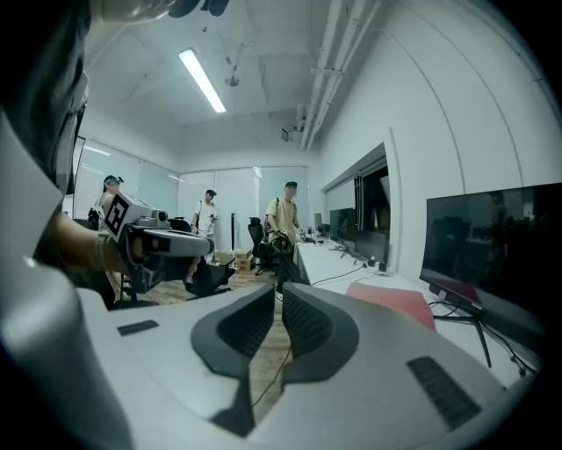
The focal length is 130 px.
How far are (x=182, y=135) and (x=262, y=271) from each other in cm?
434.3

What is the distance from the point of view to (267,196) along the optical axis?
312.3cm

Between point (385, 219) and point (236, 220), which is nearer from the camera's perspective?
point (385, 219)

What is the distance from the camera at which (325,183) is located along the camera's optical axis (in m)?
2.642

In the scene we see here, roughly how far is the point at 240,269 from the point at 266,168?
7.913 feet

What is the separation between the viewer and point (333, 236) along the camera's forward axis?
1566mm

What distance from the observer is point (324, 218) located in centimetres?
310.0

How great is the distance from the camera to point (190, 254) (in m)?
0.163

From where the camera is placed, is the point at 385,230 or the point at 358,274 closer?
the point at 358,274

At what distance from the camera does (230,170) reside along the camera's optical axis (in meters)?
3.076

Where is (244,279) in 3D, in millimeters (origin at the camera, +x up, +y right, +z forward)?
(-1107, -681, 2357)

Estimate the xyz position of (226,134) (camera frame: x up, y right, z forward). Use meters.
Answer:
(2.231, -1.412, 2.964)

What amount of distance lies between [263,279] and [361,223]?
6.274 feet

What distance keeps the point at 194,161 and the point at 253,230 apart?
2.565 meters

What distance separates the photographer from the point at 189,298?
1.534 m

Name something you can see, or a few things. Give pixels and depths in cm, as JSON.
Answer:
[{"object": "mat", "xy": [390, 301], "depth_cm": 45.2}]

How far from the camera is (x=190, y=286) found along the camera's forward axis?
1.208m

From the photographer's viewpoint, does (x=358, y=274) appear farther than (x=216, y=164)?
No
